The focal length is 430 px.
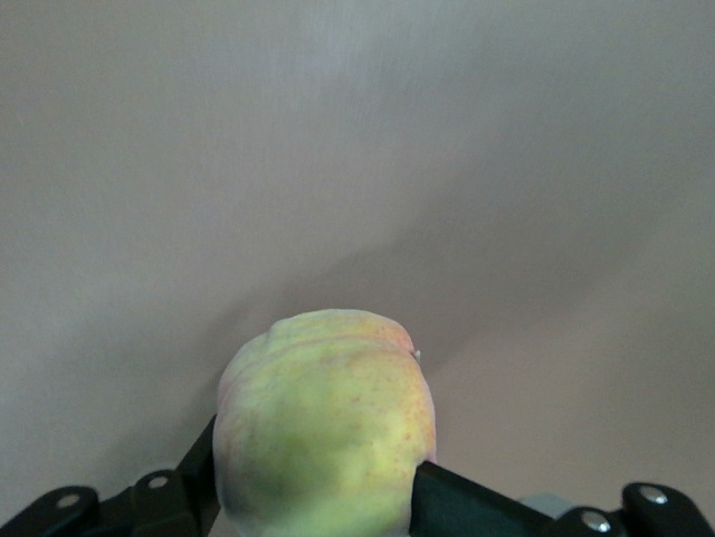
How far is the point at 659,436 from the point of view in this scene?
0.882 feet

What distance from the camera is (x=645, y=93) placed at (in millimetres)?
227

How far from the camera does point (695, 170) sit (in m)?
0.240

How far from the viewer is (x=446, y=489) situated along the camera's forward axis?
0.344ft

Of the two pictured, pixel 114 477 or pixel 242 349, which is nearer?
pixel 242 349

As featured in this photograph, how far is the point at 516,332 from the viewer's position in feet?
0.781

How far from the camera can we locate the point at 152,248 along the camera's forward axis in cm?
19.5

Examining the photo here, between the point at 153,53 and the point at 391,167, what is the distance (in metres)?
0.114

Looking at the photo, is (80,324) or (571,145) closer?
(80,324)

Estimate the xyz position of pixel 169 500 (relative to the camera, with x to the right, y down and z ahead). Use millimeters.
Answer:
(-45, 54, 101)

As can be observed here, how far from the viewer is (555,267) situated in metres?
0.235

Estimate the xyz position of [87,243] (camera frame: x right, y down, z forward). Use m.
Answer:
(-0.121, -0.012, 0.190)

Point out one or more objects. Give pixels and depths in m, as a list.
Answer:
- round yellowish-green peach-like fruit (325, 425): 0.111 m

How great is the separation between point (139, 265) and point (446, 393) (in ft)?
0.551

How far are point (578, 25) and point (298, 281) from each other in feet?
0.619

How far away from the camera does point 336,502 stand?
0.343 feet

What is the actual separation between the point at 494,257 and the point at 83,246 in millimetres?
197
